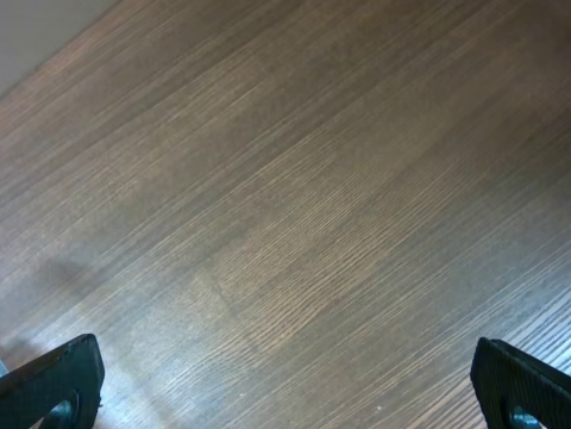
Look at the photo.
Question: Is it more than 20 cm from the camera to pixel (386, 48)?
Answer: Yep

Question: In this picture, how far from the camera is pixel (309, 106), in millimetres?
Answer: 379 mm

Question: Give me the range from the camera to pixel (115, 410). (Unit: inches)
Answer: 14.0 in

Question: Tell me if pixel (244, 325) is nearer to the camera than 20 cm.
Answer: Nope

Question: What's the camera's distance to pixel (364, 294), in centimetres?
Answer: 34.5 cm

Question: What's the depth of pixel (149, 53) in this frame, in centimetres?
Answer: 40.9 cm

